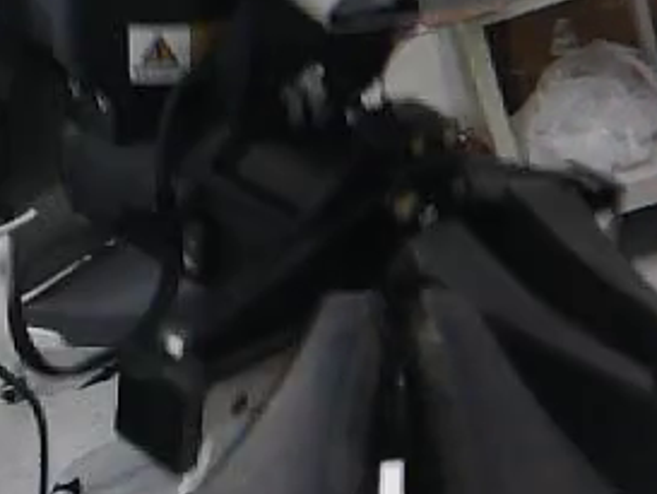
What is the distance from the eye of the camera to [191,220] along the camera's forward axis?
0.26 metres

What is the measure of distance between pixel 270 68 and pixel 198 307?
0.05 metres

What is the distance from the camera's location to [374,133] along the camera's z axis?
0.834ft

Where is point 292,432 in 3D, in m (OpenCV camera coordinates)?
(-0.003, 0.014, 0.092)

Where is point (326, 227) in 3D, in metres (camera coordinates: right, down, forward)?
(0.000, -0.004, 0.245)

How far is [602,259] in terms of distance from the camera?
222 millimetres

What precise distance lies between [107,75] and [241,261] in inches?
1.98

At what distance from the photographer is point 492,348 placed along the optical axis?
106 mm

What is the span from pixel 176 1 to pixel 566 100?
227.7 cm

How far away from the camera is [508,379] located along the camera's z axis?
10.0 centimetres

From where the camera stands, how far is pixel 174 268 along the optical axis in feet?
0.86

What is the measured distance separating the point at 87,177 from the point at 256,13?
6.4 centimetres

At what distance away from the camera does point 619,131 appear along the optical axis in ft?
7.87

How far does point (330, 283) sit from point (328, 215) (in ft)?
0.05

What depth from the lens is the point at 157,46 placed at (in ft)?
0.83

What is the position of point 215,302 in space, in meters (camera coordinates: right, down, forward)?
(-0.023, 0.011, 0.249)

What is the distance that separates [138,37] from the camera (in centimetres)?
25.2
